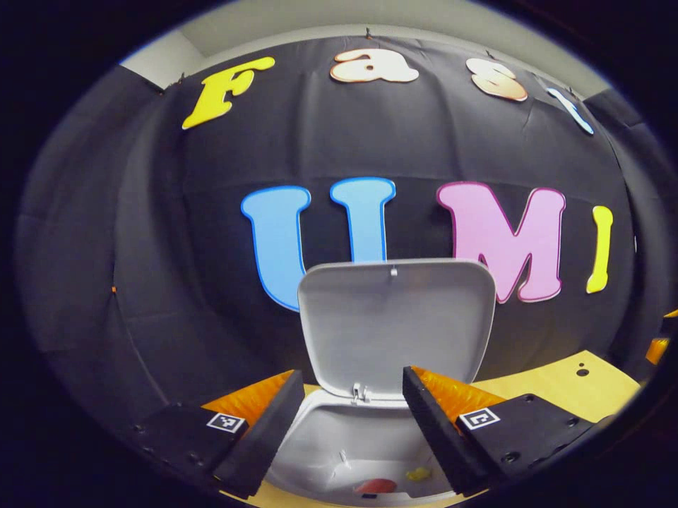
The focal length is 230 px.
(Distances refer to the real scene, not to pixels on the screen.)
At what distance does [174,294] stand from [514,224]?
0.877 metres

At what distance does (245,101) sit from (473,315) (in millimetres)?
684

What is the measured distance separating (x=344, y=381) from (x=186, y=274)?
0.504 m

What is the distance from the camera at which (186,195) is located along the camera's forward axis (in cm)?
45.9

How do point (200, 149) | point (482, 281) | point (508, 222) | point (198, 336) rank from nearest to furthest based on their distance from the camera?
point (482, 281) → point (508, 222) → point (200, 149) → point (198, 336)

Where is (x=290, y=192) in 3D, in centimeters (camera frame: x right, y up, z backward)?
(-9.7, 13.9, -42.6)

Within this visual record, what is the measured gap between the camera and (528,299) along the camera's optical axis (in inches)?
15.52

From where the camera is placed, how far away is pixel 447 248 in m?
0.414

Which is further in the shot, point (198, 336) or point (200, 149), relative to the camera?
point (198, 336)

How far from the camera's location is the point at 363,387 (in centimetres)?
23.4

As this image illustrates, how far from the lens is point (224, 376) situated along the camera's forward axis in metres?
0.560

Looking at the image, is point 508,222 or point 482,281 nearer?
point 482,281

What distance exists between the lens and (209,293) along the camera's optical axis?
51.1 cm

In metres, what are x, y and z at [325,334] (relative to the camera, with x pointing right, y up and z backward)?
(-0.016, -0.097, -0.228)

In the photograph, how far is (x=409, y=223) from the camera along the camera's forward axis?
16.36 inches

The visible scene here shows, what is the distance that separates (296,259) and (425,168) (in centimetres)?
33.2

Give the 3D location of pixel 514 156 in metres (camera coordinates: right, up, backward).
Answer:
(0.402, 0.266, -0.358)

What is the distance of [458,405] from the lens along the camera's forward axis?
0.072 metres

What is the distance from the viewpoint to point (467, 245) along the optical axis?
40.0 centimetres

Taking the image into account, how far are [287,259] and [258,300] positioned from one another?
142mm

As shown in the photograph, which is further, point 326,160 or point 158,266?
point 158,266

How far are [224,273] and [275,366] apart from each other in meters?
0.324

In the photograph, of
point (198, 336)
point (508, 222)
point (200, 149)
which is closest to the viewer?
point (508, 222)
